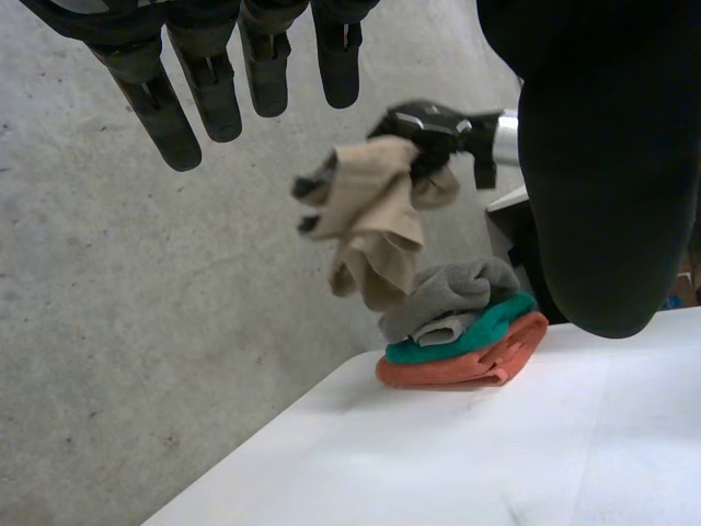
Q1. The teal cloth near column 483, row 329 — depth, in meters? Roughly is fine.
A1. Estimated at 0.57 meters.

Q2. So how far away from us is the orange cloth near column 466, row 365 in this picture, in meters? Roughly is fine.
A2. It's roughly 0.57 meters from the lens.

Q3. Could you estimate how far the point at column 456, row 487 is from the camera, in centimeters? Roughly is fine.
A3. The depth is 41 centimeters.

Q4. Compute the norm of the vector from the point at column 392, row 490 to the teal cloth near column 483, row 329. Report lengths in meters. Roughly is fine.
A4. Looks like 0.24 meters.

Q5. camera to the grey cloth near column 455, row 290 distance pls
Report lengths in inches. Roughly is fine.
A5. The grey cloth near column 455, row 290 sits about 23 inches away.

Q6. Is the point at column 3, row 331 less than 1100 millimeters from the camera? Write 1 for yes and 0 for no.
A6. 1

